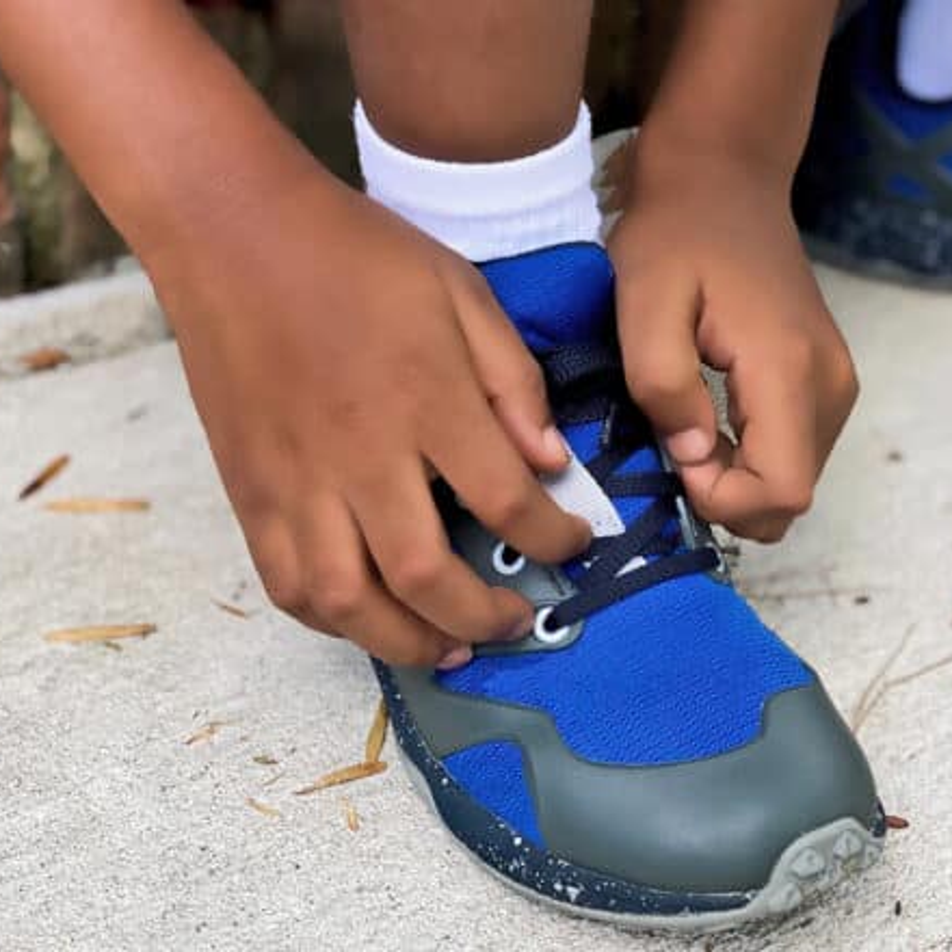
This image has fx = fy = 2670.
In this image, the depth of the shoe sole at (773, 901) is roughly 55.3 cm.
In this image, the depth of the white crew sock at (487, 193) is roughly 58.1 cm.
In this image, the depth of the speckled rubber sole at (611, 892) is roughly 56.0 cm.
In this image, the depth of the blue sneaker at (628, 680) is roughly 57.4 cm.
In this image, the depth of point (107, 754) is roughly 60.9 cm.
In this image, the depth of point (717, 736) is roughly 56.2 cm.
